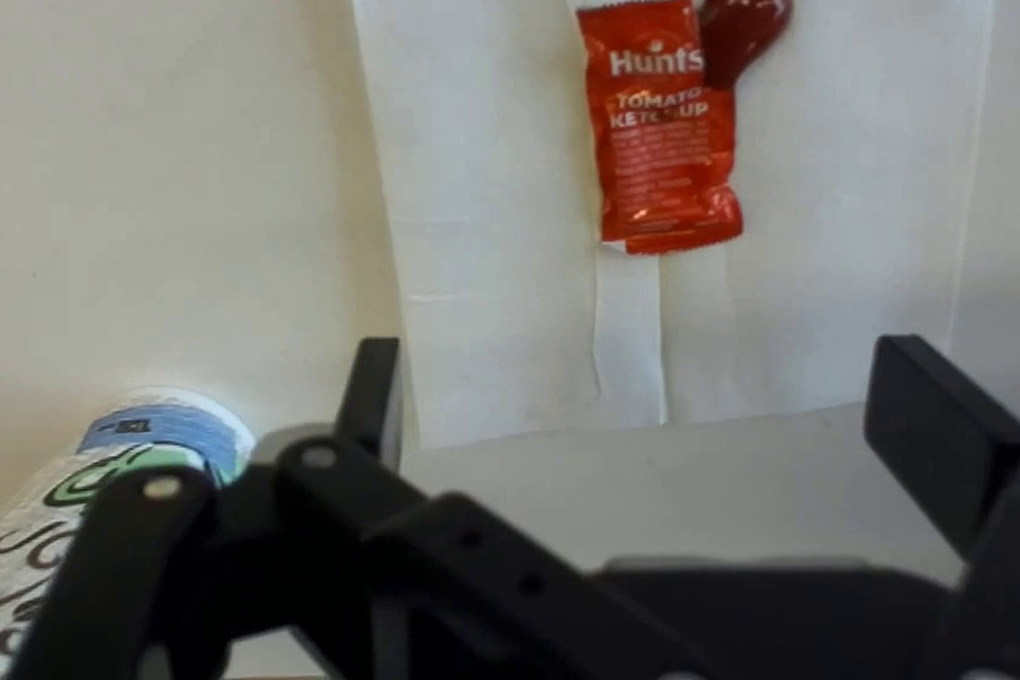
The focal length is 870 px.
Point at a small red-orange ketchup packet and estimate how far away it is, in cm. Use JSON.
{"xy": [663, 121], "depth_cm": 22.9}
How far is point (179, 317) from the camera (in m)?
0.266
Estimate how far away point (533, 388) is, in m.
0.271
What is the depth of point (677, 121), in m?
0.228
